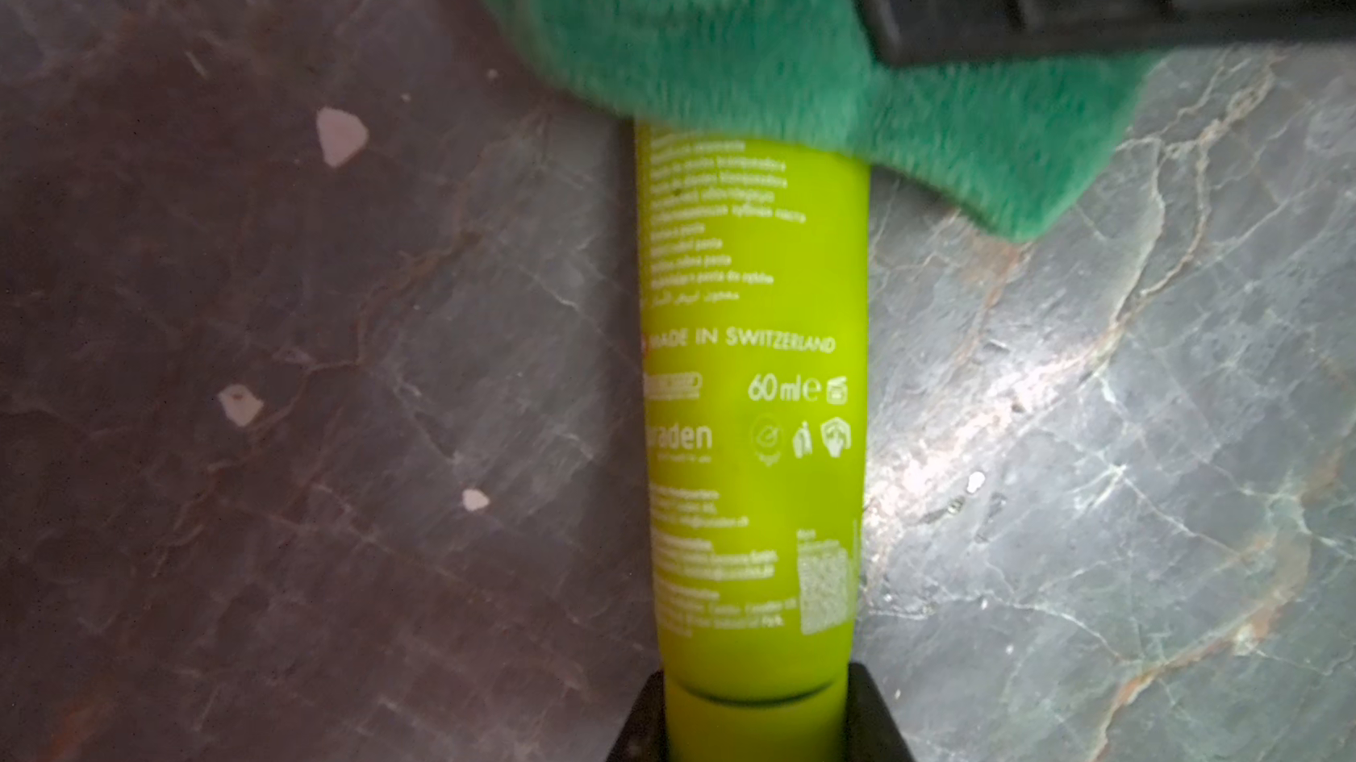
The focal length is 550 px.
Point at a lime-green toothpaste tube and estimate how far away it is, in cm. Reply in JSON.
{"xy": [753, 214], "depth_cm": 7.3}
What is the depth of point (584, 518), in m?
0.104
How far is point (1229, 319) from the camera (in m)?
0.105
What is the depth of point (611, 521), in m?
0.104
